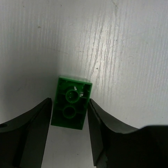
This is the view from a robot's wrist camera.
Q1. Please tell me the depth of pixel (57, 88) as seen from the camera.
A1. Pixel (57, 88) sits 12.6 centimeters from the camera.

Q2. Please tell me the depth of the green brick located at (71, 98) as seen from the camera.
A2. The green brick located at (71, 98) sits 13.0 centimeters from the camera.

Q3. Please tell me the depth of pixel (55, 18) as seen from the camera.
A3. Pixel (55, 18) sits 13.3 centimeters from the camera.

Q4. Please tell me the depth of pixel (96, 21) as seen from the camera.
A4. Pixel (96, 21) sits 13.8 centimeters from the camera.

Q5. Please tell me the depth of pixel (45, 42) as seen from the camera.
A5. Pixel (45, 42) sits 13.6 centimeters from the camera.

Q6. Please tell me the depth of pixel (40, 86) as seen from the camera.
A6. Pixel (40, 86) sits 14.4 centimeters from the camera.

Q7. Please report the distance between the lens and pixel (35, 40).
A7. From the viewpoint of this photo, pixel (35, 40) is 13.5 centimeters away.

